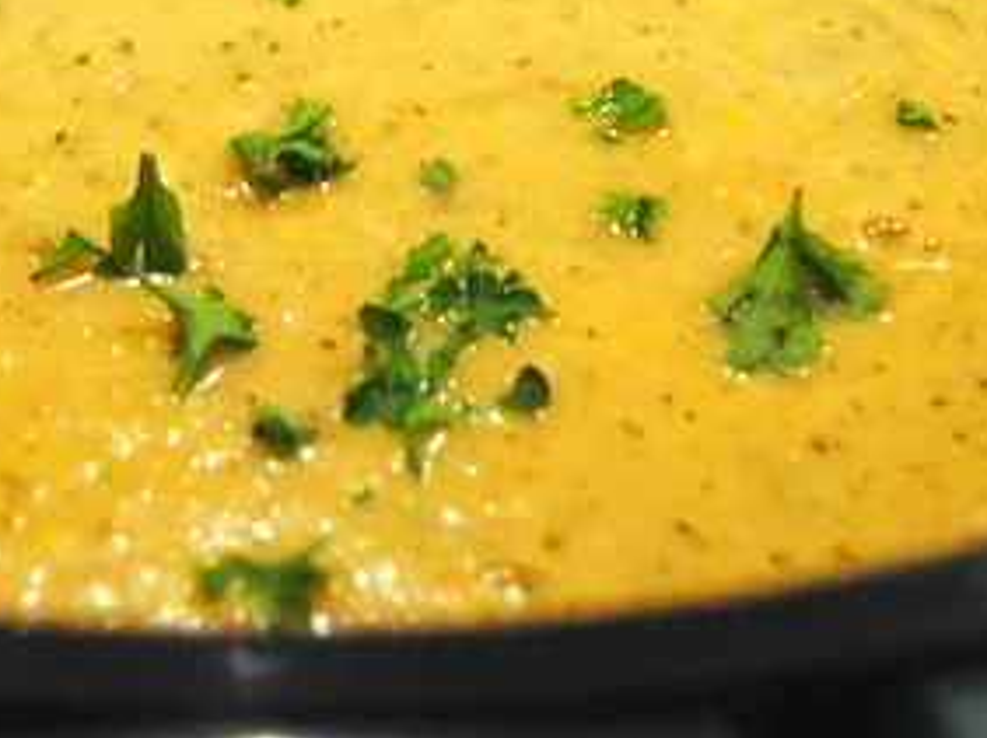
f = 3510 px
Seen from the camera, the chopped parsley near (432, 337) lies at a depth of 0.39 m.
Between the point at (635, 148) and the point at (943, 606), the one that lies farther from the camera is the point at (635, 148).
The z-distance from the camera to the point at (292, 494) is 0.37 m.
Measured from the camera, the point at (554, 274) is 0.41 m away.
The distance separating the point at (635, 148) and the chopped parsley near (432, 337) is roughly 0.05 m.
